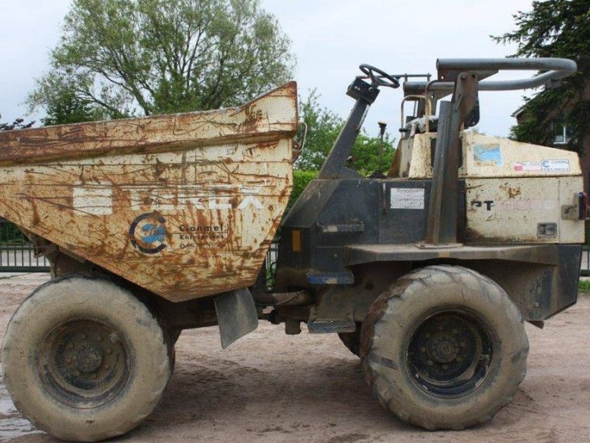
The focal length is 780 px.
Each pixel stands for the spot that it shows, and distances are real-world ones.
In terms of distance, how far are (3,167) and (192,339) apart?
13.7 feet

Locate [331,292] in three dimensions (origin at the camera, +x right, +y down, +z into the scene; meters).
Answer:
(0.27, 0.53, 5.83)

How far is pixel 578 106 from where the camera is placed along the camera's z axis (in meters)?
23.9

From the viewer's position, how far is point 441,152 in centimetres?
552

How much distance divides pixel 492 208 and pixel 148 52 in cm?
3447

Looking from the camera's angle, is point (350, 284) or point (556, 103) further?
point (556, 103)

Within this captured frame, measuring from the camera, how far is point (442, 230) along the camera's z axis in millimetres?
5528

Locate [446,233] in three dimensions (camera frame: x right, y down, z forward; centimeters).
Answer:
(107, 8, 554)

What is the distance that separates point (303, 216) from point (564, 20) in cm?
2064

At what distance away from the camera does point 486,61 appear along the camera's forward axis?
5.56 m

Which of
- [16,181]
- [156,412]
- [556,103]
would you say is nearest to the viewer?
[16,181]

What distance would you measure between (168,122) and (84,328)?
4.90ft

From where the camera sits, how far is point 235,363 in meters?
7.46

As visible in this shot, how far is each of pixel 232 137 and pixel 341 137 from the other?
1.19 metres

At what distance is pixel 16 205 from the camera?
4.92m

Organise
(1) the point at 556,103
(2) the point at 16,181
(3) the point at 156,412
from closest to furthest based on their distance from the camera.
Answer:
(2) the point at 16,181, (3) the point at 156,412, (1) the point at 556,103

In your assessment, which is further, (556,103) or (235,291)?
(556,103)

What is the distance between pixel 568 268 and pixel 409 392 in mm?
1601

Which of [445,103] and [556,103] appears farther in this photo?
[556,103]

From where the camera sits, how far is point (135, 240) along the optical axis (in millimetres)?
4984

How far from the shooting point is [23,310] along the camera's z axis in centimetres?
500

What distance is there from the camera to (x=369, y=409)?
582 cm

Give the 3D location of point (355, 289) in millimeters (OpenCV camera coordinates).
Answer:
(454, 506, 5836)
